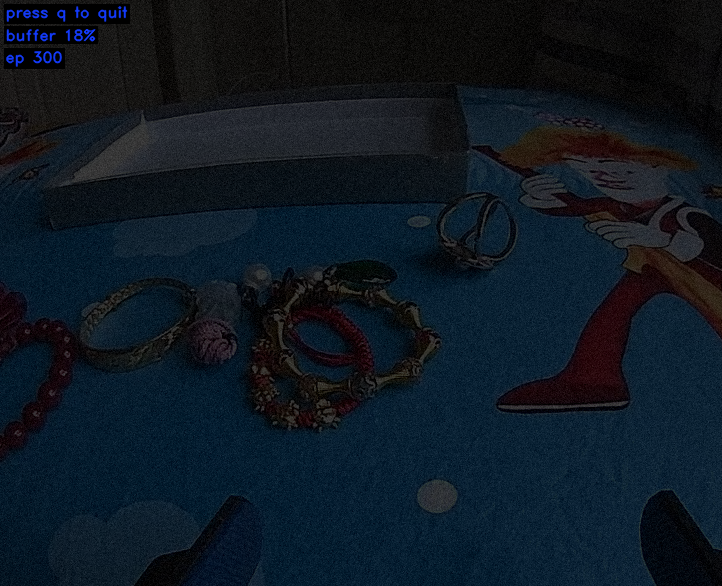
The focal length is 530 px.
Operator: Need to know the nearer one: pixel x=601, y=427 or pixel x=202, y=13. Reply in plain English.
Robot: Pixel x=601, y=427 is closest.
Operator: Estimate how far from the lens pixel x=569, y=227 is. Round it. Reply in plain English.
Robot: Depth: 28cm.
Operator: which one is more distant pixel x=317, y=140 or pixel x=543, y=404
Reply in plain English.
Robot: My answer is pixel x=317, y=140.
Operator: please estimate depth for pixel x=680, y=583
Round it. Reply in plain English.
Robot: About 7cm.
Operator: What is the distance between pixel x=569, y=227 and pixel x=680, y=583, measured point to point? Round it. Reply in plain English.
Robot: It comes to 23cm.
